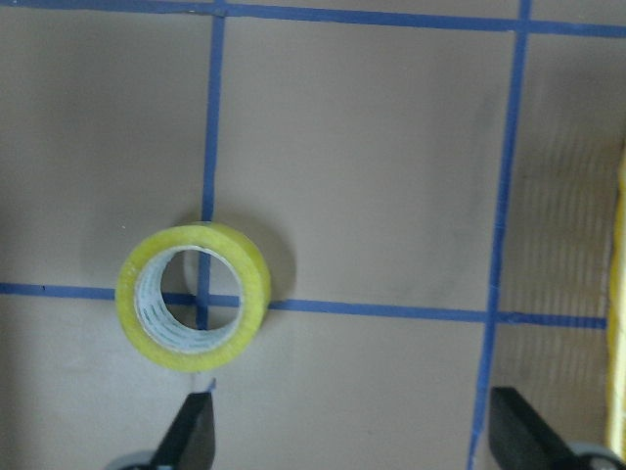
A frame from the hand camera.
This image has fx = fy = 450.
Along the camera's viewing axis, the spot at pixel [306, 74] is 364 mm out.
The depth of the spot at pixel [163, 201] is 377 mm.
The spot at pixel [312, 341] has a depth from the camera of 384 mm.
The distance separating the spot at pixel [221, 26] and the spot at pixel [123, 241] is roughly 193 mm.
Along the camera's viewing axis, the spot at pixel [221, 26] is 362 mm out.
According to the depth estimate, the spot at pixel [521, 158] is 365 mm from the camera.
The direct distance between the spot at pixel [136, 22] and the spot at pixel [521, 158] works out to 328 mm.
